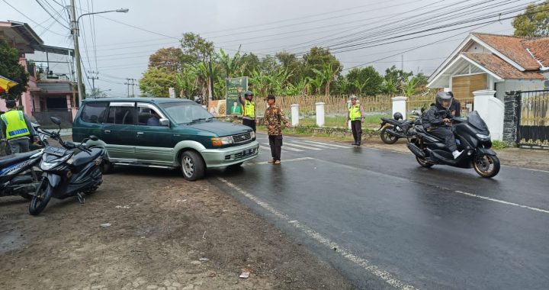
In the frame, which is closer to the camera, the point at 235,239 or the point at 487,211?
the point at 235,239

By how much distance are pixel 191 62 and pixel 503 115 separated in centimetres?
4593

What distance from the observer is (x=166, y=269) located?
366 centimetres

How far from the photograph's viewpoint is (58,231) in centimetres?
492

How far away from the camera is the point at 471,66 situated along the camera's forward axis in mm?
21266

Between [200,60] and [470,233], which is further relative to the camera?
[200,60]

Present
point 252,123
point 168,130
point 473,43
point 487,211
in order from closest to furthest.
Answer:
1. point 487,211
2. point 168,130
3. point 252,123
4. point 473,43

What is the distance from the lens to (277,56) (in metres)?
53.5

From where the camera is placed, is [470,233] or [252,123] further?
[252,123]

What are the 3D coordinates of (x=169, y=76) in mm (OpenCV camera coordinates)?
(-15303, -9961, 54906)

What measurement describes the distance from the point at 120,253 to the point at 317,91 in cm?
3021

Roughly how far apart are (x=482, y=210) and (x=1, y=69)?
2251 cm

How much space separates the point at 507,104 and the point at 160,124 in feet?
35.2

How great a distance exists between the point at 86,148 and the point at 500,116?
39.9 ft

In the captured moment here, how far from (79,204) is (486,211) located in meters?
6.29

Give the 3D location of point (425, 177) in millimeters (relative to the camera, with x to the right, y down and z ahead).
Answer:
(3109, 666, 7727)

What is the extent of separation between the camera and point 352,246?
4.17m

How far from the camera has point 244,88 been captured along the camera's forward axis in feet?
80.3

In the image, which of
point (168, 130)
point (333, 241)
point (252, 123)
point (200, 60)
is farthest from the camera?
point (200, 60)

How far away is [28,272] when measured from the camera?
3.73 meters

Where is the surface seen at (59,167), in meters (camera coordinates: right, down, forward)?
(-3.33, 0.35, 5.82)

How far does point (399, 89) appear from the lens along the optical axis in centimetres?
4359

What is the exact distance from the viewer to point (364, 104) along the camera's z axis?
66.0 feet
